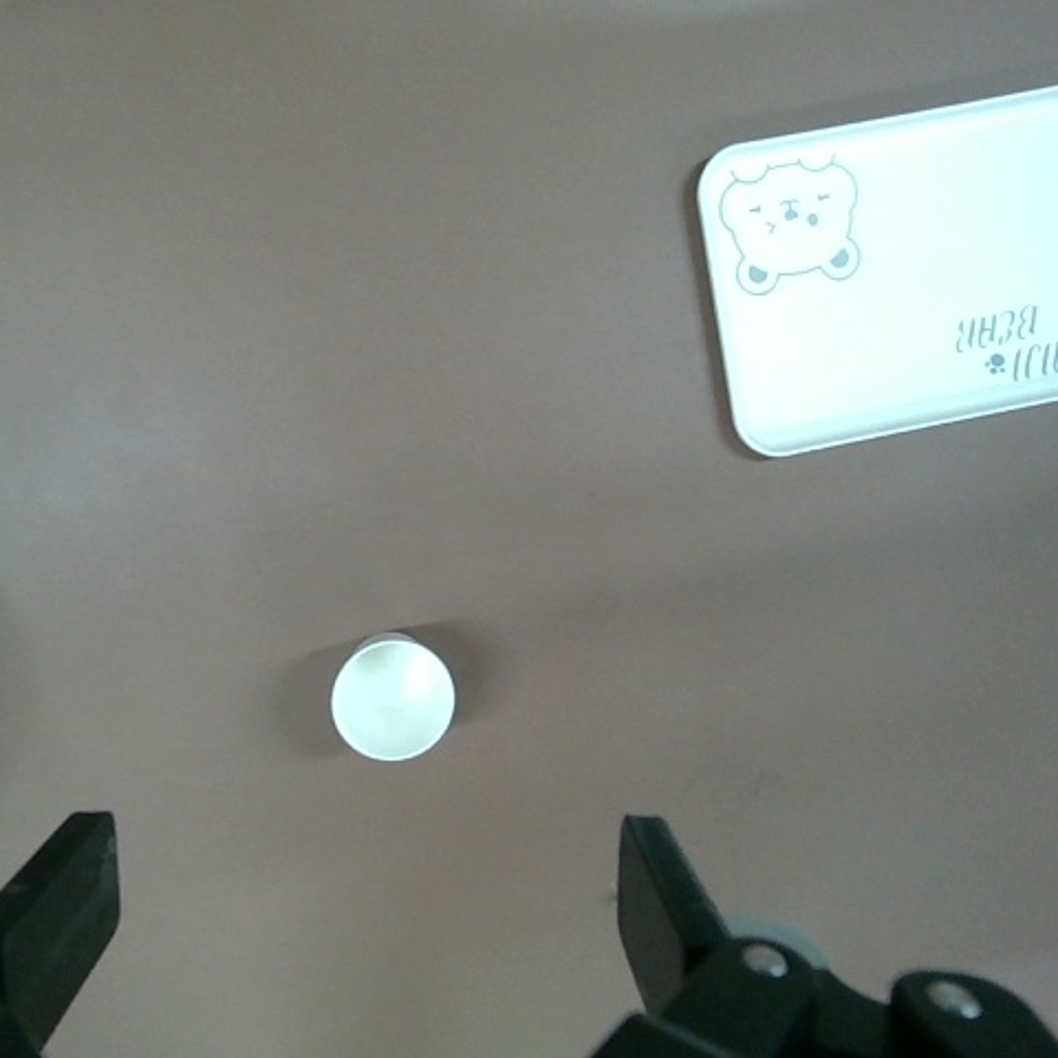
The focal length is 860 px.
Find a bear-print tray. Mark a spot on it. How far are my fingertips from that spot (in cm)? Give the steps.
Where the fingertips would meet: at (367, 861), depth ≈ 16.4 cm
Bear-print tray: at (909, 265), depth ≈ 61.7 cm
Ahead = object depth - fingertip depth = 61.7 - 16.4 = 45.3 cm
Right of the fingertips ≈ 36.5 cm
Down from the fingertips ≈ -26.1 cm
Distance = sqrt(ahead^2 + right^2 + down^2) = sqrt(45.3^2 + 36.5^2 + (-26.1)^2) = 63.8 cm
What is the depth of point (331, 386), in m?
0.599
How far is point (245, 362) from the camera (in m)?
0.594
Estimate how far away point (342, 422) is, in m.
0.602
